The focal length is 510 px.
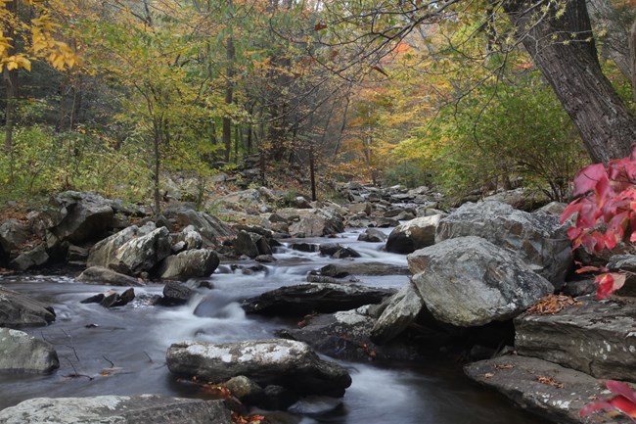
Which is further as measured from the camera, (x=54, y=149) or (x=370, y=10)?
(x=54, y=149)

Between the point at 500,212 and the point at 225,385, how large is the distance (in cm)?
396

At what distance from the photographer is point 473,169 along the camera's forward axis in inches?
418

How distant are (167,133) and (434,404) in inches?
355

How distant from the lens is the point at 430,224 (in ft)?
33.1

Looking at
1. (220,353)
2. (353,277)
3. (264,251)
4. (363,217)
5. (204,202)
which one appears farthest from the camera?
(363,217)

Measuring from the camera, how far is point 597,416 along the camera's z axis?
3447 millimetres

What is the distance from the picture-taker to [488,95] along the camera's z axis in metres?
7.86

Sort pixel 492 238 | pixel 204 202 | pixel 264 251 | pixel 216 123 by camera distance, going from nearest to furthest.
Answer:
1. pixel 492 238
2. pixel 264 251
3. pixel 204 202
4. pixel 216 123

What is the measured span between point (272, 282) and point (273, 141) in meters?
13.8

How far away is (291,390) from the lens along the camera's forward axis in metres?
4.32

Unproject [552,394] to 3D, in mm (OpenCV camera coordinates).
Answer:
(1804, 1401, 3898)

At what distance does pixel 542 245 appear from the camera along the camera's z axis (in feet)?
19.1

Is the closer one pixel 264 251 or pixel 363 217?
pixel 264 251

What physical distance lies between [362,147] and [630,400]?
2922 centimetres

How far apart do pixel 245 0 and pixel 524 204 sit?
7839 mm

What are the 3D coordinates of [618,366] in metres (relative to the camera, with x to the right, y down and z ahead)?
(2.27, 1.17, 3.82)

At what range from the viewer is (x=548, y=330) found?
4.39 metres

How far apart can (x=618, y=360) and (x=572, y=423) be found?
61 cm

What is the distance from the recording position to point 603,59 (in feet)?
35.3

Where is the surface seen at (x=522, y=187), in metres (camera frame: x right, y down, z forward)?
(4.65, -0.55, 11.48)

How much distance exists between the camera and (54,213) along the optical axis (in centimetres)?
937

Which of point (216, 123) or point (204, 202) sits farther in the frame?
point (216, 123)
